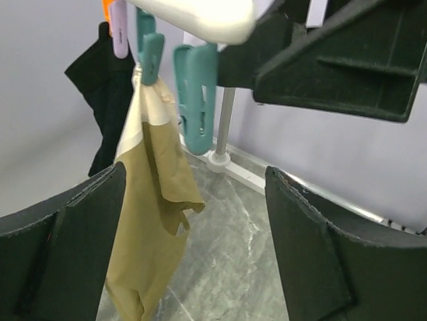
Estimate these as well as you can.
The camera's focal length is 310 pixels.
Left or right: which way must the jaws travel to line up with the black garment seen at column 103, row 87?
Left

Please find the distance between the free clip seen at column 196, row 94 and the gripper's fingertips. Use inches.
1.6 in

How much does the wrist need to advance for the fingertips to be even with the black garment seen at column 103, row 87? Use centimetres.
20.6 cm

